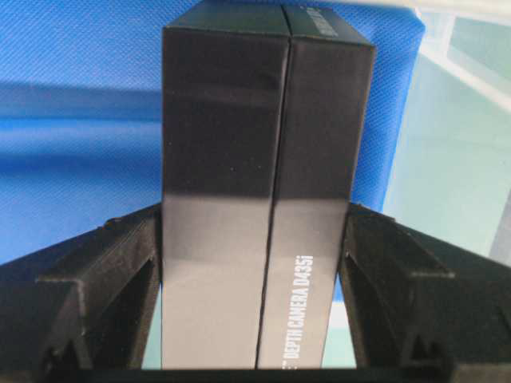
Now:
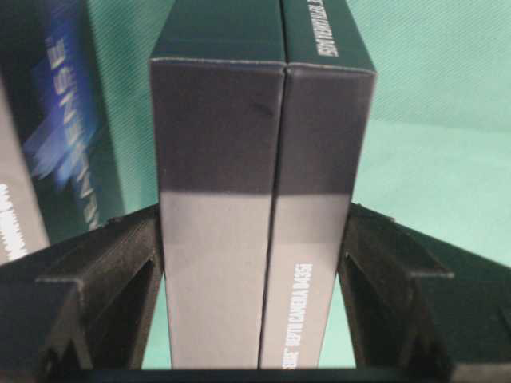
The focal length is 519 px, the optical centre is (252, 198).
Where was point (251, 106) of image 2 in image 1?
moved
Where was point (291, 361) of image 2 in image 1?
out of view
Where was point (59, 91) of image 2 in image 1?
out of view
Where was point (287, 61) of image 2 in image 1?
moved
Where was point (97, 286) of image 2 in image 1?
on the gripper
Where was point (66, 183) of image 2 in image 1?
out of view
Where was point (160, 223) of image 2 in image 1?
on the gripper
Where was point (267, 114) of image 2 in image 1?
moved
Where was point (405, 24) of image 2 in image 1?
out of view
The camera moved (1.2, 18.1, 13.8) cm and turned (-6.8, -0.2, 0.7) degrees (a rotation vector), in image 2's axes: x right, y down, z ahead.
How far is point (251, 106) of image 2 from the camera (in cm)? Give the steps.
In image 1: it moved, so can't triangulate
Estimated depth ~ 11.1 cm
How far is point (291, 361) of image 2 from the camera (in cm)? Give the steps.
In image 1: out of view, so can't triangulate
Estimated depth ~ 16.9 cm
